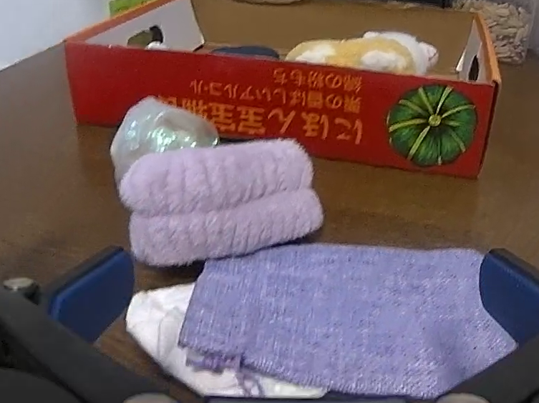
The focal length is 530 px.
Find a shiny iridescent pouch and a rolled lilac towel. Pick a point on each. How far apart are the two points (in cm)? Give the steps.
Shiny iridescent pouch: at (161, 133), depth ≈ 28.8 cm
Rolled lilac towel: at (222, 209), depth ≈ 25.4 cm
Gap in the image plane ≈ 5.4 cm
Depth gap = 28.8 − 25.4 = 3.4 cm
Total distance = √(gap in the image plane² + depth gap²) = √(5.4² + 3.4²) = 6.4 cm
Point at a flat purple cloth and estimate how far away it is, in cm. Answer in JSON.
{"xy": [351, 316], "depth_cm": 22.2}
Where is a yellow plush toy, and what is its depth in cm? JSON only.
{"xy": [365, 51], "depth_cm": 37.8}
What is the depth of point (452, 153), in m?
0.345
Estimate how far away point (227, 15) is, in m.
0.585
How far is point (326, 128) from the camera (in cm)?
36.0
